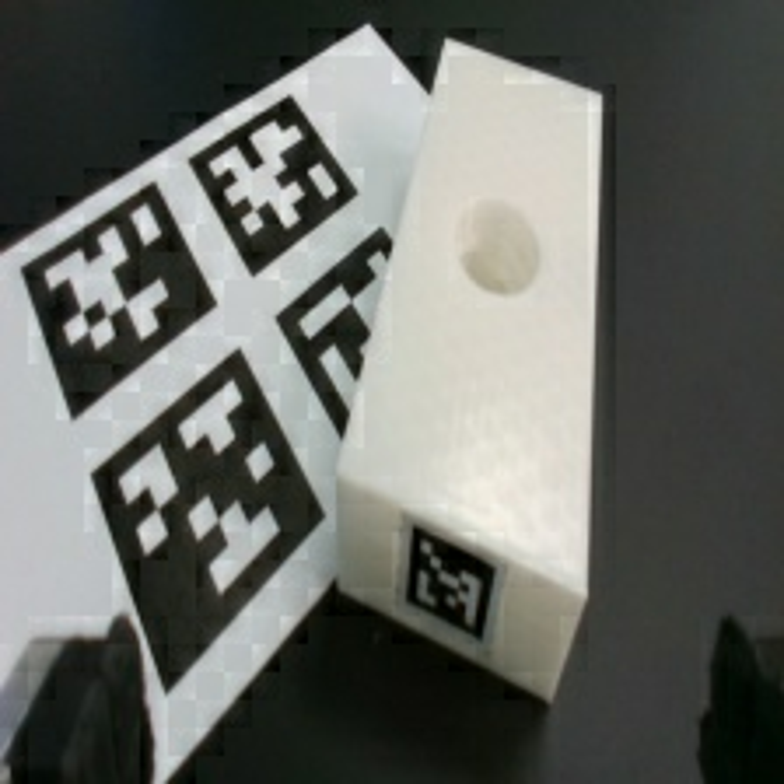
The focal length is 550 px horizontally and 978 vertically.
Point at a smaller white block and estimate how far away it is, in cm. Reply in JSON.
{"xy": [484, 351], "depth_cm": 14.7}
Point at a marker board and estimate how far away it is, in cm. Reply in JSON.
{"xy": [176, 351], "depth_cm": 18.0}
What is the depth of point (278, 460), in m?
0.166
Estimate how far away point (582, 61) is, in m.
0.272
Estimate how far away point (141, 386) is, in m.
0.173
